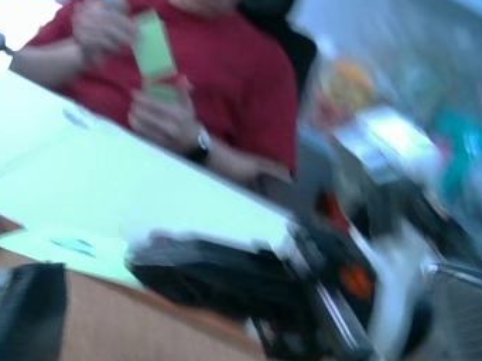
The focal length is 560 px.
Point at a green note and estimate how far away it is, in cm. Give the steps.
Pixel: (150, 47)
Endpoints: (142, 14), (160, 78)
Span in pixels = √((160 − 142)² + (78 − 14)²) = 66 px
Physical span ≈ 9.9 cm
Distance from the camera = focal length × physical span ÷ span in pixels = 560 × 9.9 ÷ 66 = 84.0 cm
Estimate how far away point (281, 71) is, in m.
0.978
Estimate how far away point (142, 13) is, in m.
0.946
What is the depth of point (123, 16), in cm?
85.5
